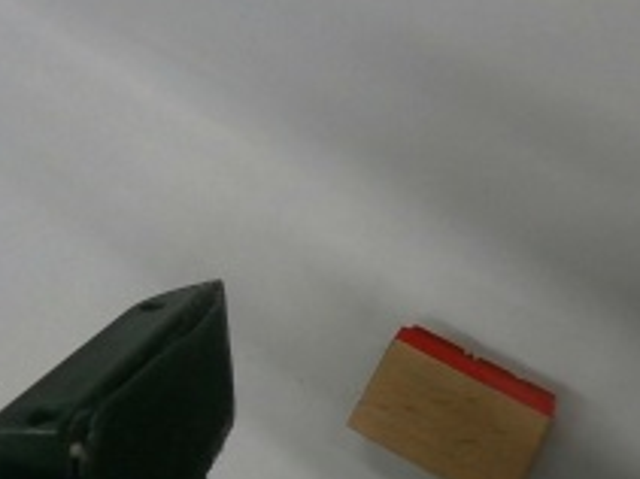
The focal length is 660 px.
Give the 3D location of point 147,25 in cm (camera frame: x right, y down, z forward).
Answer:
(-4.8, -6.1, 20.6)

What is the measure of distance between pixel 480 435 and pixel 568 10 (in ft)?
0.375

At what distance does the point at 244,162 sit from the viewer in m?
0.180

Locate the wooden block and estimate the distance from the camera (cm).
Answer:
(453, 416), 12.5 cm

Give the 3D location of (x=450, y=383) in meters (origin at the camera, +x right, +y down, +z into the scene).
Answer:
(0.026, 0.029, 0.127)

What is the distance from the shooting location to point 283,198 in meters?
0.172

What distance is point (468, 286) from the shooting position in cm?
15.0

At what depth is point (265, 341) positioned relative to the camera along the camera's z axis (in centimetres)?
16.0

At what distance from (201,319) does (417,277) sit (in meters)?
0.078

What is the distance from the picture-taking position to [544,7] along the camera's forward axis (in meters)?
0.171

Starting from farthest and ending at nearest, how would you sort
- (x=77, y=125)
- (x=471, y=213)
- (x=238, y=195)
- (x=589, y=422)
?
1. (x=77, y=125)
2. (x=238, y=195)
3. (x=471, y=213)
4. (x=589, y=422)

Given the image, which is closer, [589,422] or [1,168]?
[589,422]

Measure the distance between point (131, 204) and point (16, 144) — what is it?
4.3 cm

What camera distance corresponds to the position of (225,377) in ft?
0.296

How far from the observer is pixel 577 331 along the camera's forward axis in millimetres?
138

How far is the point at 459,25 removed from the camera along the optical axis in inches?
6.94

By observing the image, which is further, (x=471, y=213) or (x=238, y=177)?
(x=238, y=177)

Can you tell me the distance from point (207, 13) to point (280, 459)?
0.418 feet
